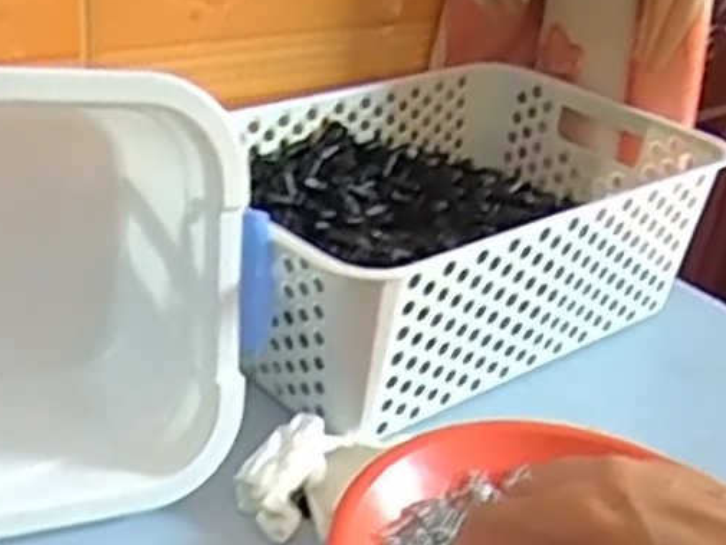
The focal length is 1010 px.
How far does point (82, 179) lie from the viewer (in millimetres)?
498

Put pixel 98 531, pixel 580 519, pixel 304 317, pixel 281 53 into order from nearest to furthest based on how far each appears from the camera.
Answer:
1. pixel 580 519
2. pixel 98 531
3. pixel 304 317
4. pixel 281 53

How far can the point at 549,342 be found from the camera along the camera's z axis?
0.578m

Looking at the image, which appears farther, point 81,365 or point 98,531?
point 81,365

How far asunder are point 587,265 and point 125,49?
28.4cm

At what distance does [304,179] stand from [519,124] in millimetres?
191

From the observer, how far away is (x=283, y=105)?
0.617 m

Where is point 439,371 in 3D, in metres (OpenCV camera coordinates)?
(0.039, 0.051, 0.520)

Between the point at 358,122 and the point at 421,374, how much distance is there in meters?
0.214

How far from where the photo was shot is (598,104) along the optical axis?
0.665 metres

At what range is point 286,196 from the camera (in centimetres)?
58.0

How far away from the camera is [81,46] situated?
1.782 ft

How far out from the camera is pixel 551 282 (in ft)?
1.776

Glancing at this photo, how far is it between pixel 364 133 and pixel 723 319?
0.849ft

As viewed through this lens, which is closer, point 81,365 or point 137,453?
point 137,453

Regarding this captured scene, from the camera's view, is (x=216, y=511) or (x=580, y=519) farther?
(x=216, y=511)

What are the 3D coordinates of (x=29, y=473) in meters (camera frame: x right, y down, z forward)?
(-0.149, 0.090, 0.442)

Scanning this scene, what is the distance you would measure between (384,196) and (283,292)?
15.1cm

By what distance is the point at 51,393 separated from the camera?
0.502m

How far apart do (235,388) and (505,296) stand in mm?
154

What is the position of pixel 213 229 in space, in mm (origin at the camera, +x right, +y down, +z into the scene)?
(-66, -19, 444)

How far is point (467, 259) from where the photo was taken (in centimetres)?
47.9

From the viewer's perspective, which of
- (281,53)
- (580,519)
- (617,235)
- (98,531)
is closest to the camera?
(580,519)
